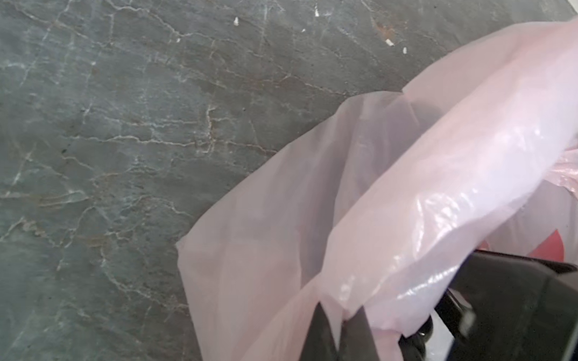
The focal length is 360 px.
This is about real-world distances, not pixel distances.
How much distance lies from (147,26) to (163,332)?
123 millimetres

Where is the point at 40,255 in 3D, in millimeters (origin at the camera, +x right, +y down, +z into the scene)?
(-86, 23, 147)

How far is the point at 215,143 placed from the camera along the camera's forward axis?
0.177 meters

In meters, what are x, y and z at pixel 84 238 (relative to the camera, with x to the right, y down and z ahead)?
(-0.075, 0.018, 0.153)

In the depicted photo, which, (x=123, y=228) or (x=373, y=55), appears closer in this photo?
(x=123, y=228)

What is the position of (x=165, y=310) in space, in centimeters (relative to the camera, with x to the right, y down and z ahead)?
(-4.7, 4.6, 16.2)

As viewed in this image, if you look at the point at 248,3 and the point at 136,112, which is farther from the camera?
the point at 248,3

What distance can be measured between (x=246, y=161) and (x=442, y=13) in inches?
8.00

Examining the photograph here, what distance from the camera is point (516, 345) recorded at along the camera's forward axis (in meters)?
0.093

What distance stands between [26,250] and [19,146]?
0.116 feet

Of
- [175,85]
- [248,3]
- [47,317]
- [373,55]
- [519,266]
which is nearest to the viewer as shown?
[519,266]

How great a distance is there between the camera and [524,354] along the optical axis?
0.299 feet

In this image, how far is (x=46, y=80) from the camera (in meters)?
0.153

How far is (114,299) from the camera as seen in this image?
0.155 meters

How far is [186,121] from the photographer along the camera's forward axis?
173 millimetres

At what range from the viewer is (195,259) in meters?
0.167

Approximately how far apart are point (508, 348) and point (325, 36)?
0.175m

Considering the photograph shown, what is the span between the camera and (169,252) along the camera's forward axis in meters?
0.164

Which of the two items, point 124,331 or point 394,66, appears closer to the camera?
point 124,331

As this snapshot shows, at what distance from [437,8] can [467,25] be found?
37mm

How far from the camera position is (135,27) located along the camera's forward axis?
16.9cm

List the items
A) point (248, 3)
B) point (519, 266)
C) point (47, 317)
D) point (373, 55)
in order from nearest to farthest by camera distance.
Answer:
1. point (519, 266)
2. point (47, 317)
3. point (248, 3)
4. point (373, 55)

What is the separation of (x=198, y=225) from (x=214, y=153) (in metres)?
0.031
